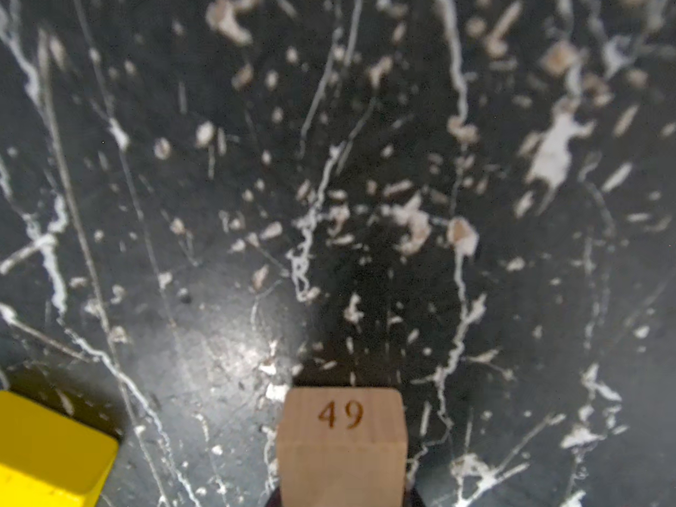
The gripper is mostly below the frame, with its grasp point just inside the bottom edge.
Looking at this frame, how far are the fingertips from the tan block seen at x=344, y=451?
0.035 meters.

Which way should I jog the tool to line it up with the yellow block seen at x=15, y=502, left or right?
Left.

